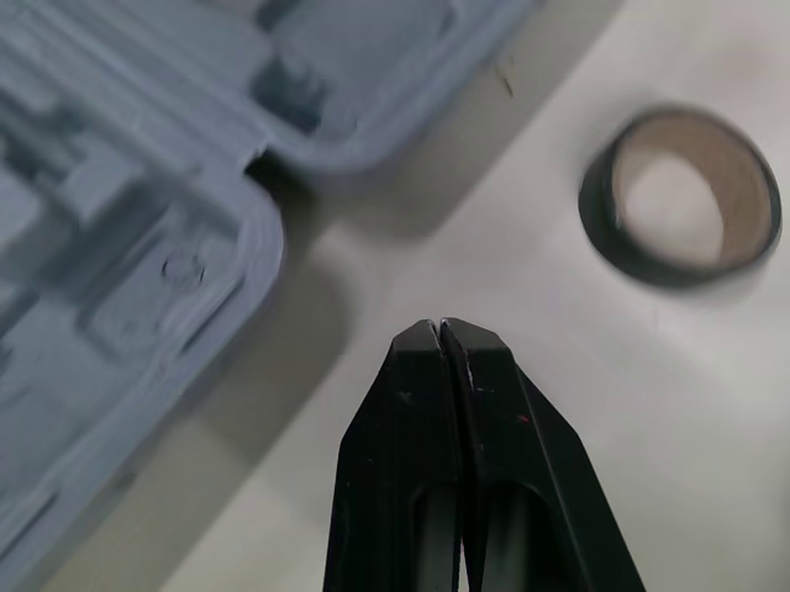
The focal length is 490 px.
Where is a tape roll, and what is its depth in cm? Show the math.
Position in the image: (681, 199)
Edges: (615, 138), (745, 268)
Apparent size = √((745 − 615)² + (268 − 138)²) = 184 px
Physical size ≈ 4.2 cm
Distance from the camera = focal length × physical size ÷ apparent size = 490 × 4.2 ÷ 184 = 11.2 cm
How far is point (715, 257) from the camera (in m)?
0.109
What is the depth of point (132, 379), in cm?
9.1
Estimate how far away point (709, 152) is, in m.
0.114
